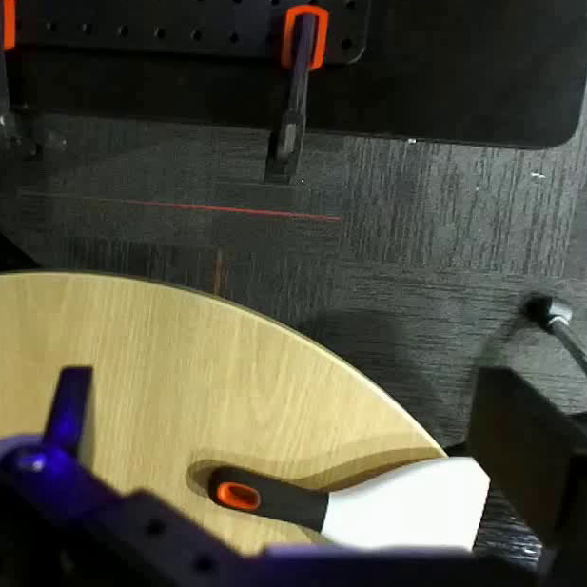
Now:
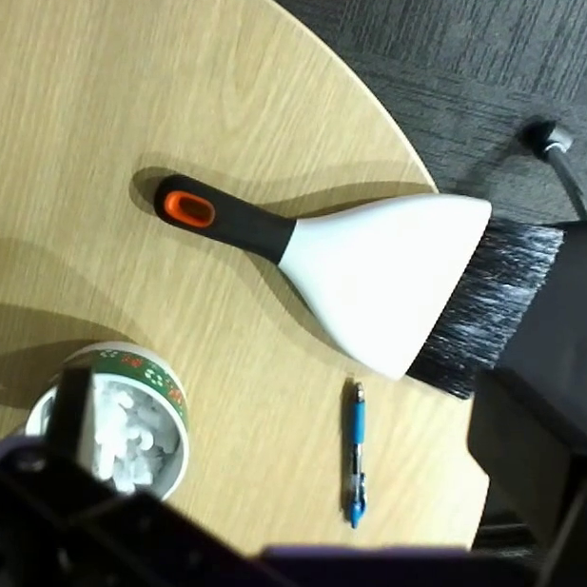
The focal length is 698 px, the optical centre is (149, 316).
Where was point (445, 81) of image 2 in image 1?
[443, 274]
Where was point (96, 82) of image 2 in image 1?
[149, 401]
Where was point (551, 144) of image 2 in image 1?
[553, 318]
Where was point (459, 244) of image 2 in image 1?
[470, 498]
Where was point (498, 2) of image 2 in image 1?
[473, 204]
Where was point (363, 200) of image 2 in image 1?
[382, 467]
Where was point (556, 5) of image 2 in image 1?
[526, 200]
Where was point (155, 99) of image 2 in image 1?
[197, 408]
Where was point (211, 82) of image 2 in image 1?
[240, 391]
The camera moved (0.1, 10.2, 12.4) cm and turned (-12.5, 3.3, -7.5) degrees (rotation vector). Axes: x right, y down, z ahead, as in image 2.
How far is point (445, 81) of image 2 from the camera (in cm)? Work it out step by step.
In image 1: (443, 274)
Lens distortion: small
With the camera's turn undone = (443, 274) rotated by (12.5, -3.3, 7.5) degrees = (418, 157)
Shift in y = 157 - 81 = 76 px
Pixels from centre = 157 - 316 = -159 px
Depth = (focal length × move down - pixels from centre × move ahead) / shift = (698 × 10.2 - (-159) × 12.4) / 76 = (7119.6 - (-1971.6)) / 76 = 9091.2 / 76 = 119.6 cm
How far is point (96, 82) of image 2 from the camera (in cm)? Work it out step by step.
In image 1: (149, 401)
Lens distortion: small
With the camera's turn undone = (149, 401) rotated by (12.5, -3.3, 7.5) degrees = (108, 245)
Shift in y = 245 - 82 = 163 px
Pixels from centre = 245 - 316 = -71 px
Depth = (focal length × move down - pixels from centre × move ahead) / shift = (698 × 10.2 - (-71) × 12.4) / 163 = (7119.6 - (-880.4)) / 163 = 8000 / 163 = 49.1 cm
